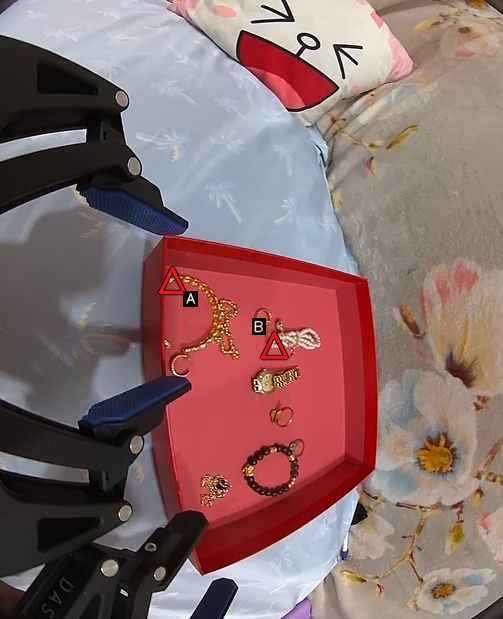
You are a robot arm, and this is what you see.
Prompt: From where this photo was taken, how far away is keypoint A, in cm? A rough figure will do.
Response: About 18 centimetres.

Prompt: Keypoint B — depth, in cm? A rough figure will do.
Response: About 23 centimetres.

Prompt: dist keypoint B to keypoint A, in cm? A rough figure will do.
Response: About 11 centimetres.

